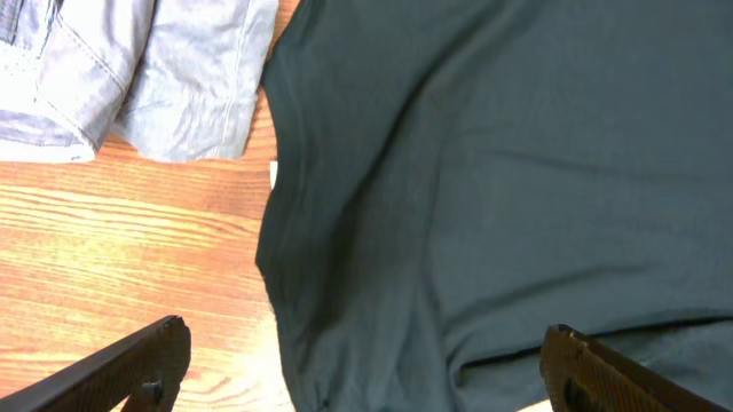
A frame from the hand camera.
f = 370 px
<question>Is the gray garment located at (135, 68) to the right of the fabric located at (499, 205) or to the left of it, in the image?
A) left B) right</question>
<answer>A</answer>
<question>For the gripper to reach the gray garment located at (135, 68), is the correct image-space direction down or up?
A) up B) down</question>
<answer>A</answer>
